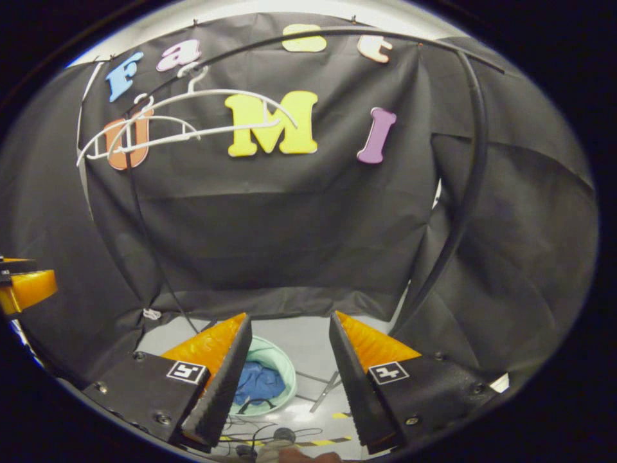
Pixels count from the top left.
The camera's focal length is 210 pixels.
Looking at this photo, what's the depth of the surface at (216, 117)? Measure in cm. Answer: 59.6 cm
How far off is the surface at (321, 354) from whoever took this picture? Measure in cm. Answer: 95.5 cm
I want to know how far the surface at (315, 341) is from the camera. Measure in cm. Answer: 105.4 cm
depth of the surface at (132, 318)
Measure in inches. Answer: 31.3 in
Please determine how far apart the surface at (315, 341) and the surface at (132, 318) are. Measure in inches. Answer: 45.4 in
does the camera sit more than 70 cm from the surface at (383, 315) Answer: Yep
